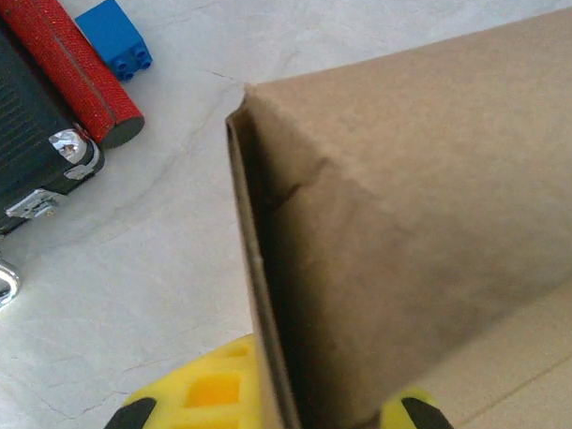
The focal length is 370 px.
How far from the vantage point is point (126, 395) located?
0.882 feet

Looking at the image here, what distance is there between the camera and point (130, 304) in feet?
0.900

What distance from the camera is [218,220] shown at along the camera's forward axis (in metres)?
0.288

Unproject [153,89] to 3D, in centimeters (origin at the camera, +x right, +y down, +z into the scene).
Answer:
(-10.5, -9.9, 28.9)

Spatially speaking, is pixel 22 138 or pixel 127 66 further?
pixel 127 66

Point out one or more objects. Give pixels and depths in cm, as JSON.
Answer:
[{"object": "small blue block", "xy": [117, 36], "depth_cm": 25.7}, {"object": "red roll", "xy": [76, 68], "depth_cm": 24.4}]

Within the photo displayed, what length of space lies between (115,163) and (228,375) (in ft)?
0.829

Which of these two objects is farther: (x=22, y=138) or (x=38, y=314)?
(x=38, y=314)

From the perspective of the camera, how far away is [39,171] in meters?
0.216

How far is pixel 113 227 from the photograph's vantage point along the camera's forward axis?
0.909 ft

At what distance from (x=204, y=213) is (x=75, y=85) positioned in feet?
0.408

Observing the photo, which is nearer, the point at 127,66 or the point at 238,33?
the point at 127,66

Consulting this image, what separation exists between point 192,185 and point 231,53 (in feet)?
0.371

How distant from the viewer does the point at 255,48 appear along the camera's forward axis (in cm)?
30.3

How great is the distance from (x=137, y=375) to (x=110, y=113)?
0.628ft

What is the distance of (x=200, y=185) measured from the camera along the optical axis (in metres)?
0.288

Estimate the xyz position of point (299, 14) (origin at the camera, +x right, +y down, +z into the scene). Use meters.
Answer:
(0.011, -0.168, 0.310)

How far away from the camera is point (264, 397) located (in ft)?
0.207
